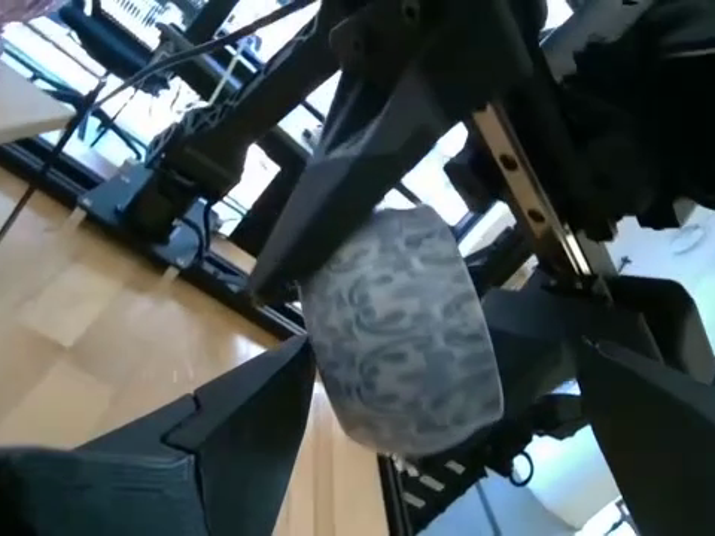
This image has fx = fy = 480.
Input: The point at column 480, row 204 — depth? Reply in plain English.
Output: Relative to the camera, the point at column 480, row 204 sits at a depth of 17.1 centimeters.
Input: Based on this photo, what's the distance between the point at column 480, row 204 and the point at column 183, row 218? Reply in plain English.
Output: The Euclidean distance from the point at column 480, row 204 to the point at column 183, row 218 measures 46.6 centimeters.
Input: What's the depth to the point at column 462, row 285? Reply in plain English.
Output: From the look of it, the point at column 462, row 285 is 10.1 centimeters from the camera.
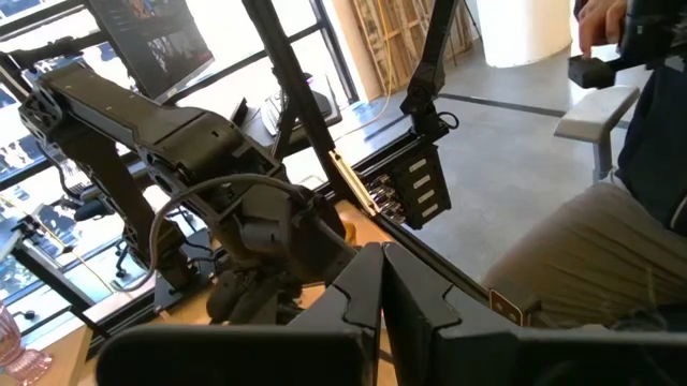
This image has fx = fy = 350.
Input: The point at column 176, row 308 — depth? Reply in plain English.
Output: Relative to the camera, the point at column 176, row 308 sits at a depth of 64.6 centimeters.
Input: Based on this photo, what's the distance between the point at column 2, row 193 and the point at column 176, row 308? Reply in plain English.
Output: The Euclidean distance from the point at column 2, row 193 to the point at column 176, row 308 measures 310.2 centimeters.
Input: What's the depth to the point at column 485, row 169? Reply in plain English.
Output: From the look of it, the point at column 485, row 169 is 206.4 centimeters from the camera.
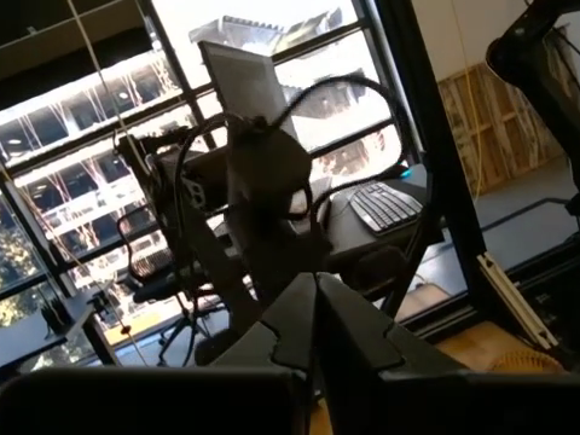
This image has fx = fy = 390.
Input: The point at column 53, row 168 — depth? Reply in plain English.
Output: Relative to the camera, the point at column 53, row 168 sits at a depth of 287.2 centimeters.
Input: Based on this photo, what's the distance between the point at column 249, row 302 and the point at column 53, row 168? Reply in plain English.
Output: The Euclidean distance from the point at column 249, row 302 to the point at column 53, row 168 measures 290.3 centimeters.
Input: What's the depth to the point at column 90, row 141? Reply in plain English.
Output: From the look of it, the point at column 90, row 141 is 287.0 centimeters from the camera.
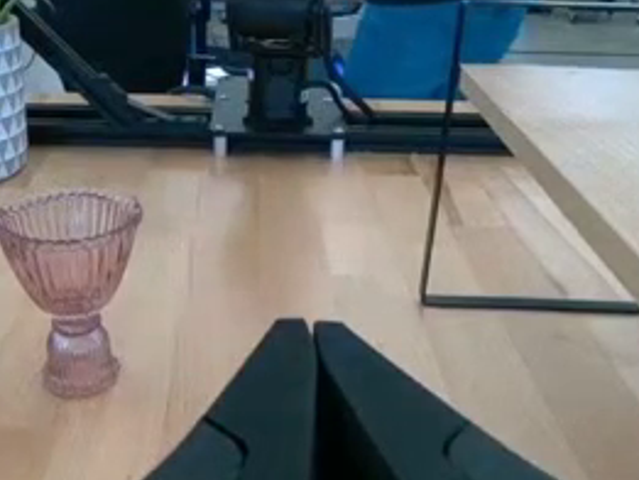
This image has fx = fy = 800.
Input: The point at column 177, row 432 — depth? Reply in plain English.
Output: Relative to the camera, the point at column 177, row 432 sits at a depth of 36.7 centimeters.
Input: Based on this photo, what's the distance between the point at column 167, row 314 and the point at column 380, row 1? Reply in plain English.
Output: The Euclidean distance from the point at column 167, row 314 to the point at column 380, row 1 measures 89.0 centimeters.
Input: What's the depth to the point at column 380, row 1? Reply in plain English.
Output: From the look of it, the point at column 380, row 1 is 122.9 centimeters from the camera.
